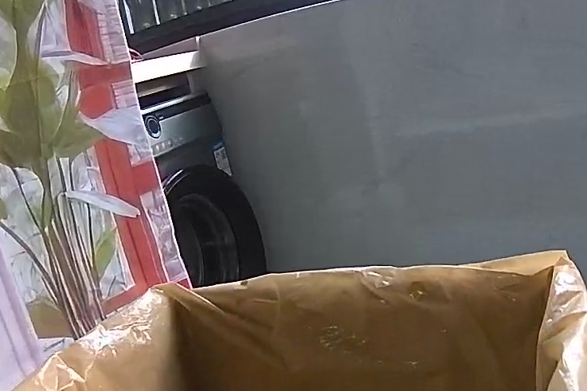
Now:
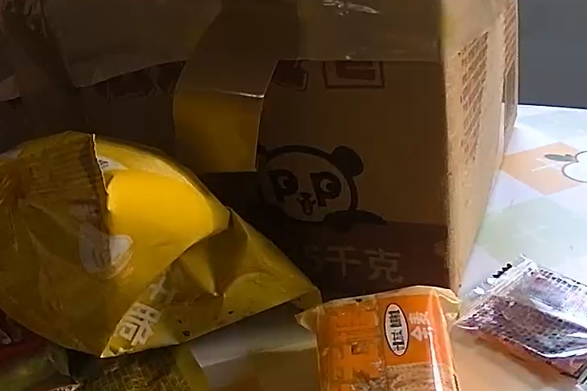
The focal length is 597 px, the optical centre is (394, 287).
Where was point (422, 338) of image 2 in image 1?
out of view
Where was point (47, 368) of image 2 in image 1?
out of view
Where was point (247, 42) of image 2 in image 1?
out of view
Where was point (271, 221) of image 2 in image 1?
out of view
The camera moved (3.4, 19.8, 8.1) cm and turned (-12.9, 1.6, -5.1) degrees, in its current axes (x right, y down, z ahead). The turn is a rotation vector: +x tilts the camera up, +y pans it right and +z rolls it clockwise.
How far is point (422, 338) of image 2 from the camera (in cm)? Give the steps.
In image 1: out of view, so can't triangulate
Depth by eye ~ 13.5 cm
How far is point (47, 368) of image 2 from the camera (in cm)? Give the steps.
In image 1: out of view, so can't triangulate
Depth by eye ~ 20.0 cm
